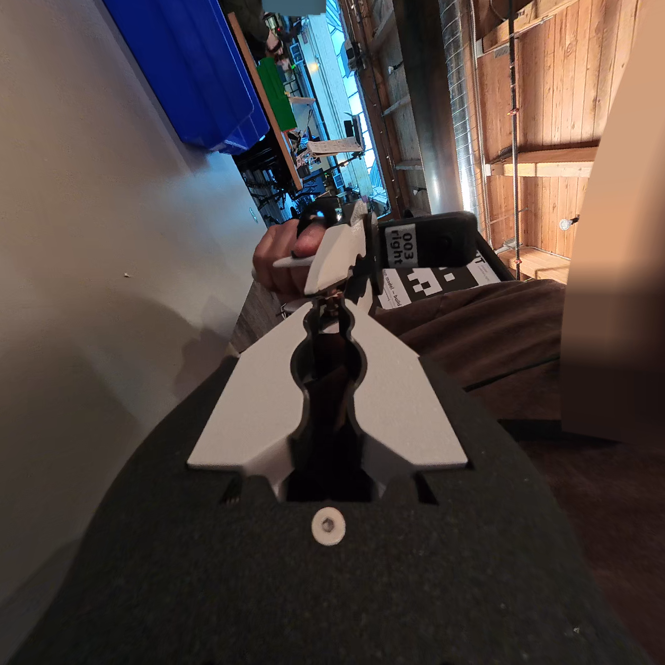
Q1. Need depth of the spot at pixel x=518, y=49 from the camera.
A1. 3026 mm

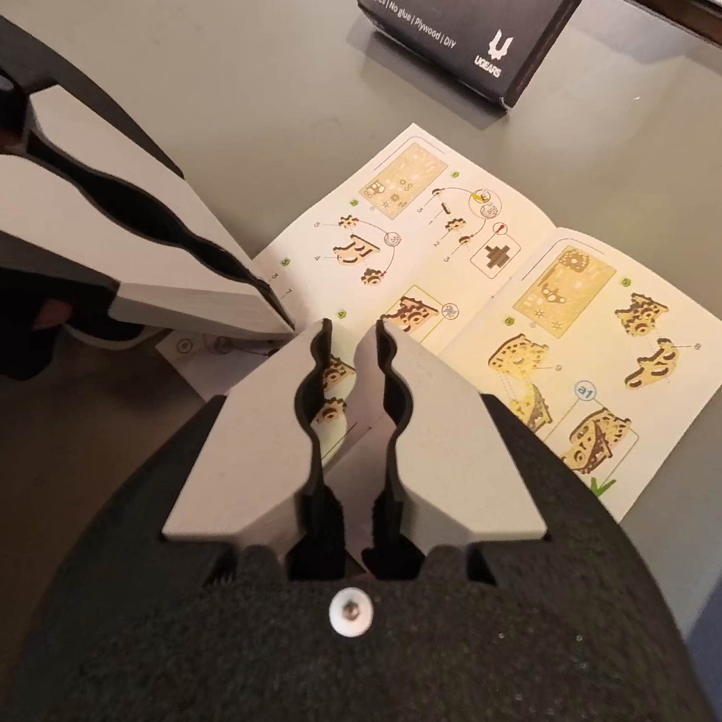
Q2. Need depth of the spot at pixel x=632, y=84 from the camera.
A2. 192 mm

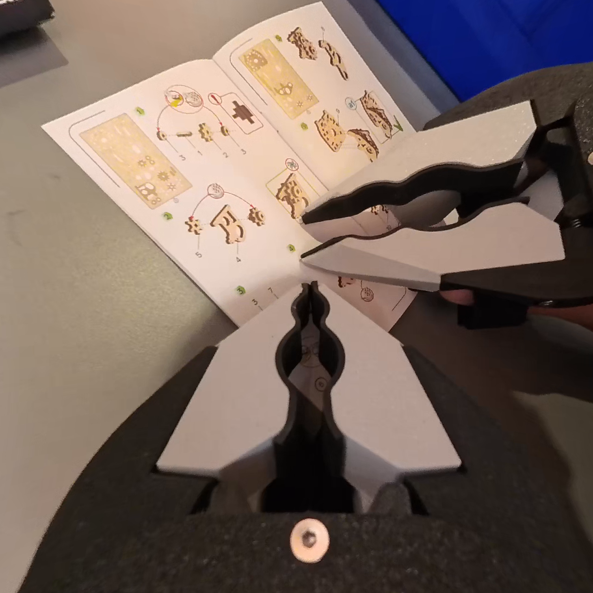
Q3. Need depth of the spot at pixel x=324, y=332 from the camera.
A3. 104 mm

